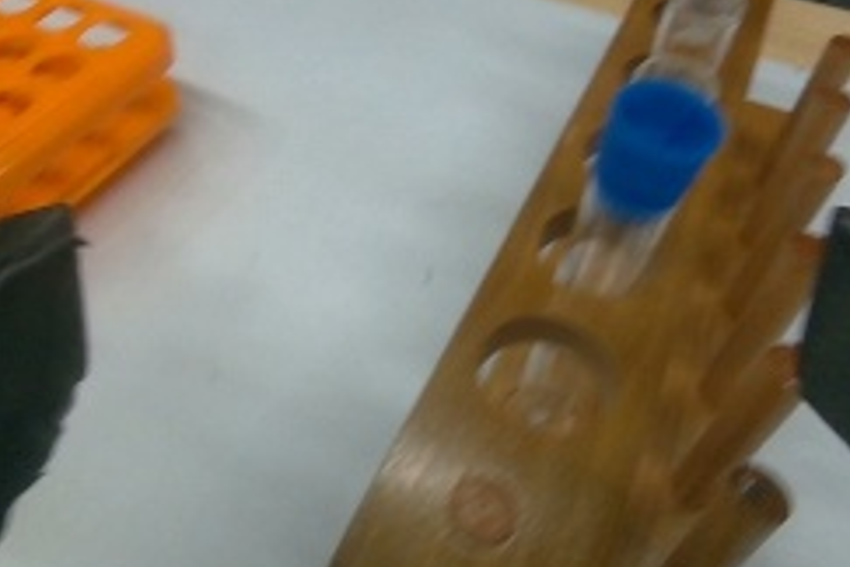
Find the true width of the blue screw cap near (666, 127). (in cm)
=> 1.5 centimeters
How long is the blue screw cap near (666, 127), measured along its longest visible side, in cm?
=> 2.2 centimeters
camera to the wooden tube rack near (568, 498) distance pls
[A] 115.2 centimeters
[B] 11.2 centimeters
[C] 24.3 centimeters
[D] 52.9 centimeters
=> [B] 11.2 centimeters
